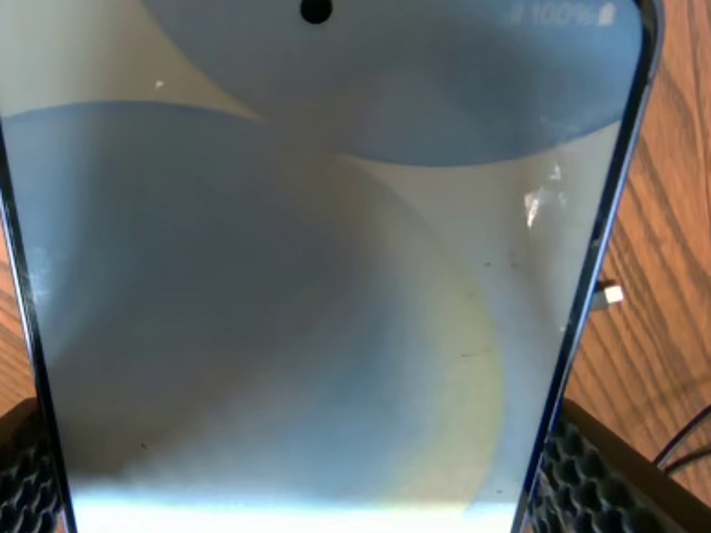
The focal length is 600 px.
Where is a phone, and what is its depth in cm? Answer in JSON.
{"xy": [309, 133], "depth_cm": 7.0}
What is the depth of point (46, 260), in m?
0.078
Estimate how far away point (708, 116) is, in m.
0.240
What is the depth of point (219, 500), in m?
0.094
